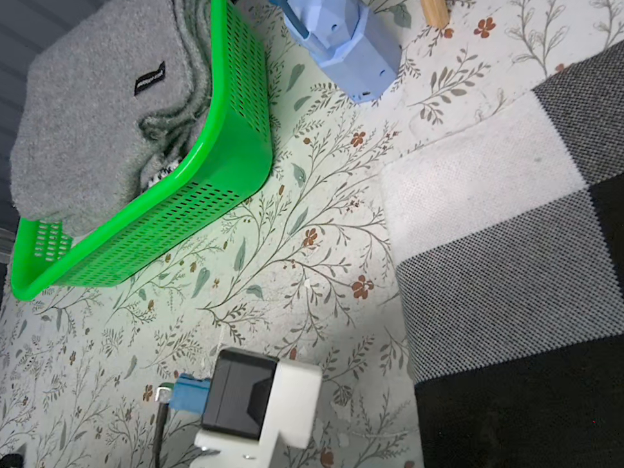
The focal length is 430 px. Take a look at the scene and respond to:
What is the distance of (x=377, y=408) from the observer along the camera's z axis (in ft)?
0.963

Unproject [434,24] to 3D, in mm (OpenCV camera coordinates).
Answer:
(106, -165, 364)

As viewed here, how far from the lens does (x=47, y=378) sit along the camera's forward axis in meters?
0.665

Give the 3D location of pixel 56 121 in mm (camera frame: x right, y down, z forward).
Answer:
(-278, -115, 531)

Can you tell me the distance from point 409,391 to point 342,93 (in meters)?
0.271

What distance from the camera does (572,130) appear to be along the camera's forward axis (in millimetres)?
245

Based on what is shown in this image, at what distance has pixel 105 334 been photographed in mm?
594

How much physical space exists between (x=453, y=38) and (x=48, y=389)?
66.8 centimetres

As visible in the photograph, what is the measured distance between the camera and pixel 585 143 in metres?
0.237

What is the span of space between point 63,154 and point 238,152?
9.14 inches

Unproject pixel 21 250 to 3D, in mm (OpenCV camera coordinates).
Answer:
(-340, 20, 569)

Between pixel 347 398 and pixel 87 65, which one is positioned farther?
pixel 87 65

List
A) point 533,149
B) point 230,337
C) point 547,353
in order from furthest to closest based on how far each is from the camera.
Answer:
point 230,337, point 533,149, point 547,353

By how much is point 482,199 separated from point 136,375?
42.5 cm

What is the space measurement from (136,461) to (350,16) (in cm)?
44.4

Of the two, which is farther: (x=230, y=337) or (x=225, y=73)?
(x=230, y=337)

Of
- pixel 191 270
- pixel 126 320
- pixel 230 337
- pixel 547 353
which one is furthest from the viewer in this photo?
pixel 126 320

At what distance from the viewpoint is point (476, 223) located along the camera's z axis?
0.269 meters

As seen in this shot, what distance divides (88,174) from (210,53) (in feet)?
0.584

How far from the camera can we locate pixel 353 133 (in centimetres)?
40.0

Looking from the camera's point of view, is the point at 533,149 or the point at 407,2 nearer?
the point at 533,149

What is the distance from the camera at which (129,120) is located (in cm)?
46.5

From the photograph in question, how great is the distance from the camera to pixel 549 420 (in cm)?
20.4
